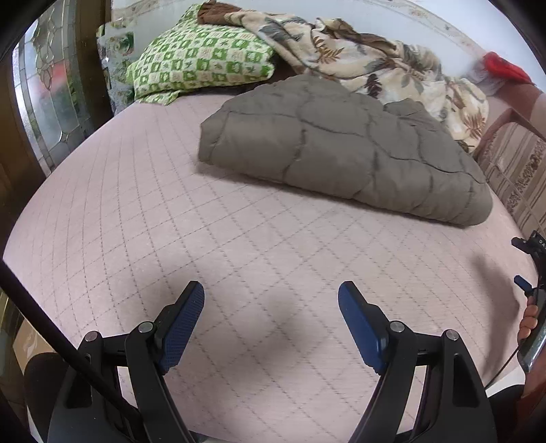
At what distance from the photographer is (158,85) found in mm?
489

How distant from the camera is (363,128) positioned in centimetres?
24.2

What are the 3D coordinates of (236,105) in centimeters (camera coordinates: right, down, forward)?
(-5.0, -17.5, 25.9)

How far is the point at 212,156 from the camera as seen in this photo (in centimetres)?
25.9

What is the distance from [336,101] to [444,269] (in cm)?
30.5

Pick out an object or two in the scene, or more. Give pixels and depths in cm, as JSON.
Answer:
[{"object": "folded grey-brown padded jacket", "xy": [341, 150], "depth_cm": 23.3}, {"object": "bed", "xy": [238, 239], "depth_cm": 23.3}, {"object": "crumpled leaf-print blanket", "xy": [376, 64], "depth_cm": 44.3}, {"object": "green checked pillow", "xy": [201, 64], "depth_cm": 43.9}]

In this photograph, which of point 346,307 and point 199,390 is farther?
point 199,390

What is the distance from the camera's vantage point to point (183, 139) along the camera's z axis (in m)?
0.380

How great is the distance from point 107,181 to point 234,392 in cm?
37.6

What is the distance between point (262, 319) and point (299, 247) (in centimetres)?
9.1

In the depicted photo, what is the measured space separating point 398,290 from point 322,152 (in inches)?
7.27

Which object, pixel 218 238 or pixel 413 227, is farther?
pixel 413 227

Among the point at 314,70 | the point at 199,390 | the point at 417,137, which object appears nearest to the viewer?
the point at 199,390

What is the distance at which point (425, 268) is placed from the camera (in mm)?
220

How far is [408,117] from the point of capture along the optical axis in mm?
304

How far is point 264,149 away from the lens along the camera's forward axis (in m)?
0.241

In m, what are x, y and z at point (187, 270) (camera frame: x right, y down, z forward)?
(-0.087, 0.043, 0.201)

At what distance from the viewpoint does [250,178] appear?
0.305 meters
